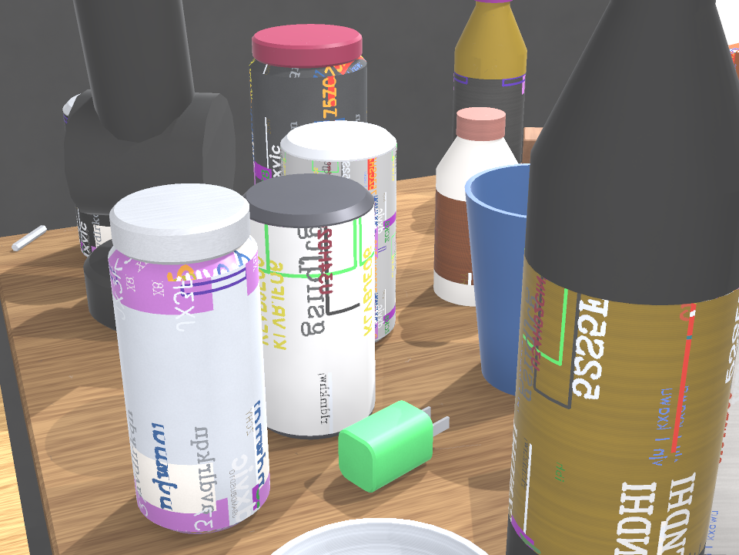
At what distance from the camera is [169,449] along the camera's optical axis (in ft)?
1.44

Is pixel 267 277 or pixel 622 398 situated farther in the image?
pixel 267 277

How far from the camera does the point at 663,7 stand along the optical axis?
314 millimetres

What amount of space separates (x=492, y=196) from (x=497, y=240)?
5.9 cm

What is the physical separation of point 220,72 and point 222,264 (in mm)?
645

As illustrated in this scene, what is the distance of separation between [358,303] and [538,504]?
0.16 meters

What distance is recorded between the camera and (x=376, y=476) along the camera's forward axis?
18.97 inches

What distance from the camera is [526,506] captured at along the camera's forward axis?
1.275 ft

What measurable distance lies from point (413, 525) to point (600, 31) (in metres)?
0.21

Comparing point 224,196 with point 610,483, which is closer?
point 610,483

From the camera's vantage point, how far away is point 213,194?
1.429ft

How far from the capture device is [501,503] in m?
0.48

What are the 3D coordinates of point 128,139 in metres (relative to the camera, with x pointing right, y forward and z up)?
(-0.137, 0.596, 0.079)

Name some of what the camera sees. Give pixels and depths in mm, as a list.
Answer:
- jar [191,354]: 420 mm
- plug [387,445]: 483 mm

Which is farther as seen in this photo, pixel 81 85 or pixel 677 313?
pixel 81 85

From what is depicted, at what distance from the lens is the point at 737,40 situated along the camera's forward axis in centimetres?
318.0

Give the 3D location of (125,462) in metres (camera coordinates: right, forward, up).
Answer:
(-0.120, 0.514, -0.091)

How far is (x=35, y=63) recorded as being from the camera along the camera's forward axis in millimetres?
953
